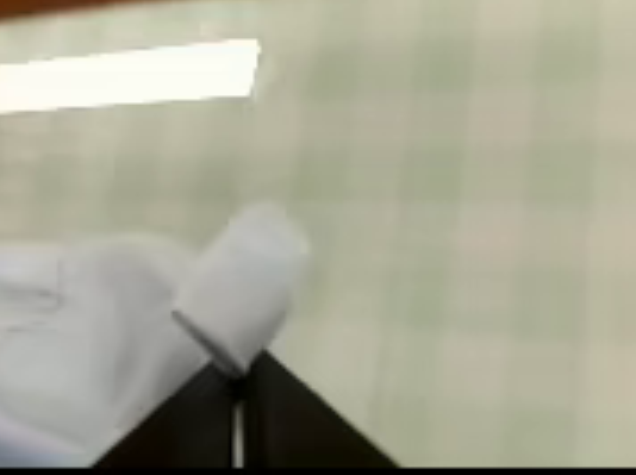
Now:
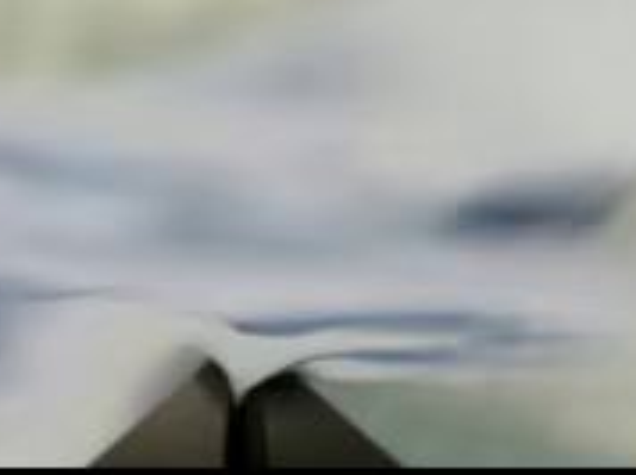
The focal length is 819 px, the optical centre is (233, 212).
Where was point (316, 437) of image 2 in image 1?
on the gripper
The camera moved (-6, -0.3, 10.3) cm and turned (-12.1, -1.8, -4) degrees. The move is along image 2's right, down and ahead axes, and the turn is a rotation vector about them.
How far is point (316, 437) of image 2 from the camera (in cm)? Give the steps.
Same point in image 1: it moves with the camera, so can't triangulate
Estimated depth ≈ 14.5 cm
